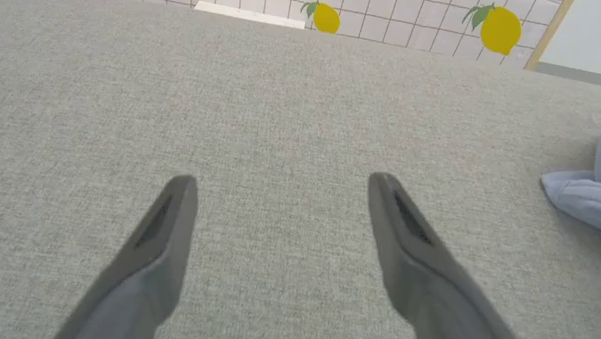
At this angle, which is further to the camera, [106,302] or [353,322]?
[353,322]

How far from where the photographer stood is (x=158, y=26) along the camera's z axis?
1.063ft

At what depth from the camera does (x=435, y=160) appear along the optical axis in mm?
253

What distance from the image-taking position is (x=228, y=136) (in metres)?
0.234

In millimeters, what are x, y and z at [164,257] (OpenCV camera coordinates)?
(-26, 17, 81)

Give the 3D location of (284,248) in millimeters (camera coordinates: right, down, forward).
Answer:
(-7, 34, 190)

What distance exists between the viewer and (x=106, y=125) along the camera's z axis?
8.85 inches

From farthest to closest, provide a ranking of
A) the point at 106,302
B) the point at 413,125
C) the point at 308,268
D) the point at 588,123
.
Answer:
the point at 588,123
the point at 413,125
the point at 308,268
the point at 106,302

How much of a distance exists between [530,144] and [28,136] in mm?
295

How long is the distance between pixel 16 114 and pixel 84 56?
0.068 meters

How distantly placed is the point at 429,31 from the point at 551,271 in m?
0.745

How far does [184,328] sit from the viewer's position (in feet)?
0.514

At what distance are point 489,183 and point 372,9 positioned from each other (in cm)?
67.6

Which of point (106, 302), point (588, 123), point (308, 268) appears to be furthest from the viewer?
point (588, 123)

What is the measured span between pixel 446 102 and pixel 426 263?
24.7 centimetres

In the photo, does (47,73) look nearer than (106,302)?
No

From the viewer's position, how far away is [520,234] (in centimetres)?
22.4

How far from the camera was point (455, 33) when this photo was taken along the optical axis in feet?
2.846

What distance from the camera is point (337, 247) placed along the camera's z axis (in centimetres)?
19.5

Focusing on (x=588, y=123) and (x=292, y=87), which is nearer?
(x=292, y=87)

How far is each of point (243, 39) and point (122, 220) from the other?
0.196 meters

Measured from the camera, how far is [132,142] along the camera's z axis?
0.219 meters

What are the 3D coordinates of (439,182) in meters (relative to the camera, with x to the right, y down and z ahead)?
(0.075, 0.007, 0.240)
